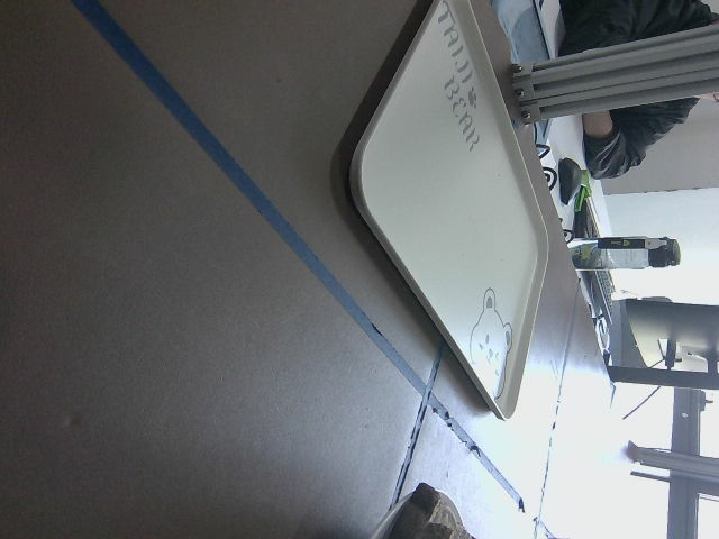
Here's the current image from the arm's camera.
Between the point at [445, 212] and the point at [9, 259], the one more in the foreground is the point at [9, 259].
Along the optical axis, the point at [449, 383] lies beyond the point at [281, 247] by 17.9 centimeters.
The distance between the lens and the point at [65, 459] is 19.5 centimeters.
Comparing the point at [434, 149] and the point at [613, 146], the smaller distance from the camera belongs to the point at [434, 149].
